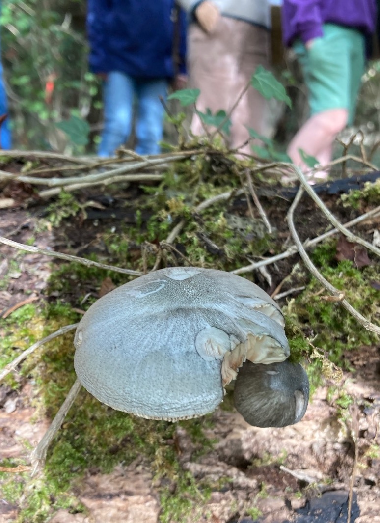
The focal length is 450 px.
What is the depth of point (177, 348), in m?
0.821
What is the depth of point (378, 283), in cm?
108.0
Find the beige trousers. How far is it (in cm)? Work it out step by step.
Position in the image: (229, 75)
Edge pixels: (221, 16), (240, 151)
Apparent size = √((240 − 221)² + (151 − 16)²) = 136 px
Physical size ≈ 58.4 cm
Distance = focal length × physical size / apparent size = 450 × 58.4 / 136 = 193.2 cm
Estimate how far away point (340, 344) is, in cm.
104.3
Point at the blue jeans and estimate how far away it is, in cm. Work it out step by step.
Position in the image: (123, 113)
Edge pixels: (135, 78), (136, 151)
Apparent size = √((136 − 135)² + (151 − 78)²) = 73 px
Physical size ≈ 38.9 cm
Distance = focal length × physical size / apparent size = 450 × 38.9 / 73 = 239.8 cm
